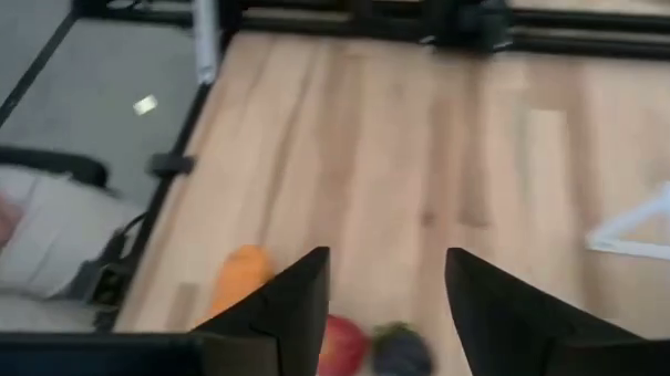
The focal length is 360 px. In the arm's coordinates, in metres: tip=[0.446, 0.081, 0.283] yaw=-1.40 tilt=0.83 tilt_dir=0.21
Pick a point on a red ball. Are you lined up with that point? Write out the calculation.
Red ball: pixel (341, 345)
Going straight down, the gripper lands at: (379, 341)
Offset right in the picture ≈ -0.035 m
Offset up in the picture ≈ -0.004 m
Picture right, in the arm's axes = (cos(yaw), sin(yaw)) = (cos(-1.40), sin(-1.40)) = (0.170, -0.985)
Picture up, in the arm's axes = (-sin(yaw), cos(yaw)) = (0.985, 0.170)
Move = offset right · picture right + offset up · picture up = -0.035 · (0.170, -0.985) + (-0.004) · (0.985, 0.170) = (-0.010, 0.034) m
Target = tip + move = (0.446, 0.081) + (-0.010, 0.034) = (0.436, 0.115) m
Distance to move = √((-0.010)² + 0.034²) = 0.035 m
Lined up (within 0.02 m)? 0.035 ≥ 0.02, so no
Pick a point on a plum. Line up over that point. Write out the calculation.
Plum: pixel (401, 356)
Going straight down, the gripper lands at: (379, 341)
Offset right in the picture ≈ 0.019 m
Offset up in the picture ≈ -0.013 m
Picture right, in the arm's axes = (cos(yaw), sin(yaw)) = (cos(-1.40), sin(-1.40)) = (0.170, -0.985)
Picture up, in the arm's axes = (-sin(yaw), cos(yaw)) = (0.985, 0.170)
Move = offset right · picture right + offset up · picture up = 0.019 · (0.170, -0.985) + (-0.013) · (0.985, 0.170) = (-0.010, -0.021) m
Target = tip + move = (0.446, 0.081) + (-0.010, -0.021) = (0.436, 0.060) m
Distance to move = √((-0.010)² + (-0.021)²) = 0.023 m
Already lined up (within 0.02 m)? 0.023 ≥ 0.02, so no
